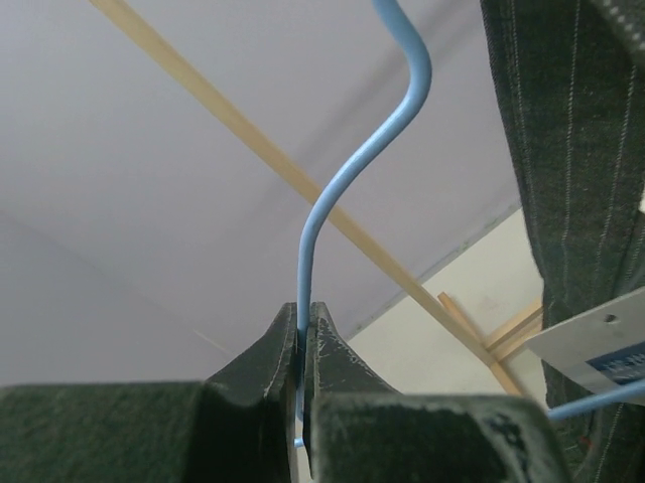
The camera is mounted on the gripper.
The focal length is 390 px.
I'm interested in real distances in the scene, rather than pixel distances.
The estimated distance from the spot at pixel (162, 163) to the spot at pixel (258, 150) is 318 mm.
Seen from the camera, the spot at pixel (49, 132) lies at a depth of 520 mm.
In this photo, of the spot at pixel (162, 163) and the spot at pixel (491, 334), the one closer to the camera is the spot at pixel (491, 334).
